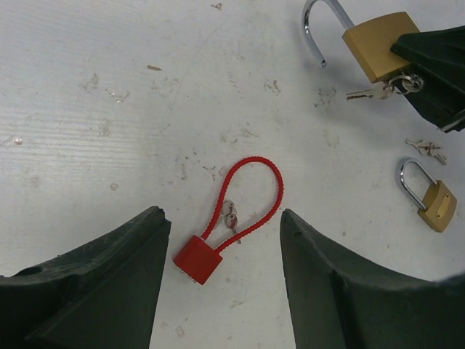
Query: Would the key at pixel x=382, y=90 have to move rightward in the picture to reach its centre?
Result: no
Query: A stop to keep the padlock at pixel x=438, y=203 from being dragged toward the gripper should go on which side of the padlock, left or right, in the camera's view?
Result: left
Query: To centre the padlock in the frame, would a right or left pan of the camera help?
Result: right
